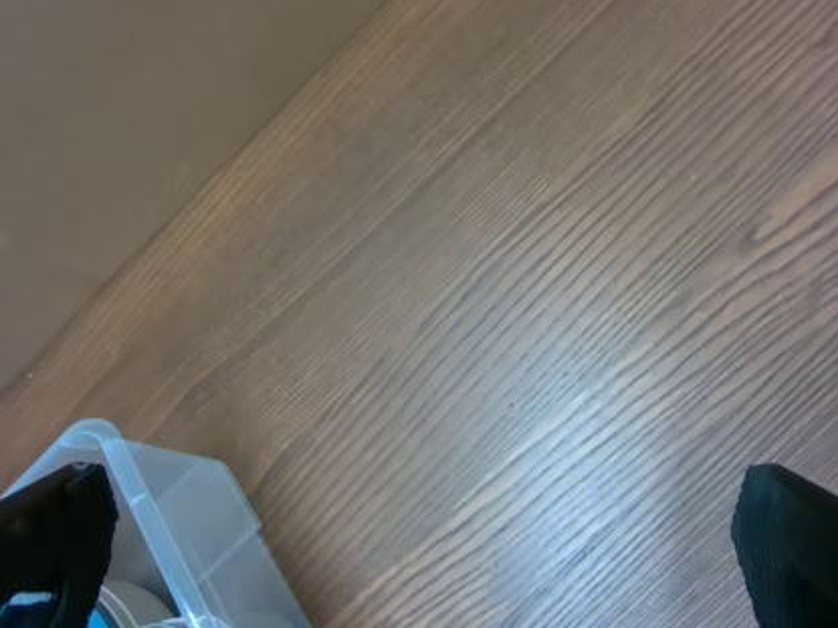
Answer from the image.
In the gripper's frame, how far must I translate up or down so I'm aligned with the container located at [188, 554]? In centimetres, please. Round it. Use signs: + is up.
-24
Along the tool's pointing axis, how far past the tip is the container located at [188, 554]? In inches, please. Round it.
8
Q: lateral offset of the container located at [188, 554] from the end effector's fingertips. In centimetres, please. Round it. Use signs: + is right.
-13
